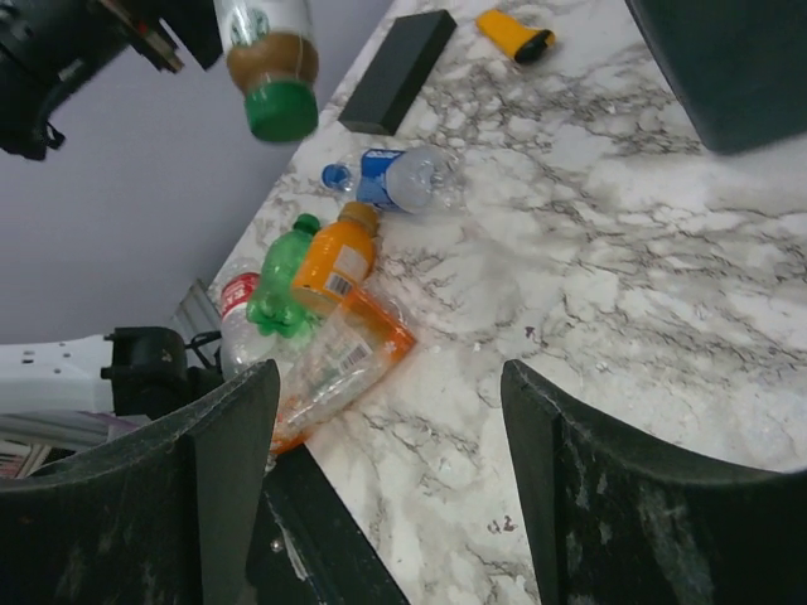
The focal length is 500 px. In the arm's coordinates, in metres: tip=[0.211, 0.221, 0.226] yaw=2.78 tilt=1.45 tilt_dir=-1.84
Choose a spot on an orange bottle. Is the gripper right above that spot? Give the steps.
Orange bottle: pixel (341, 257)
Where the gripper would land: (619, 484)
Error right in the picture ≈ -0.198 m
Error up in the picture ≈ 0.229 m
Picture right, in the arm's axes = (cos(yaw), sin(yaw)) = (cos(2.78), sin(2.78)) = (-0.935, 0.354)
Picture up, in the arm's axes = (-sin(yaw), cos(yaw)) = (-0.354, -0.935)
Move = error right · picture right + error up · picture up = -0.198 · (-0.935, 0.354) + 0.229 · (-0.354, -0.935) = (0.104, -0.284) m
New position = tip + move = (0.211, 0.221) + (0.104, -0.284) = (0.315, -0.063) m
Length of the move = √(0.104² + (-0.284)²) = 0.302 m
Lined up (within 0.02 m)? 0.302 ≥ 0.02, so no
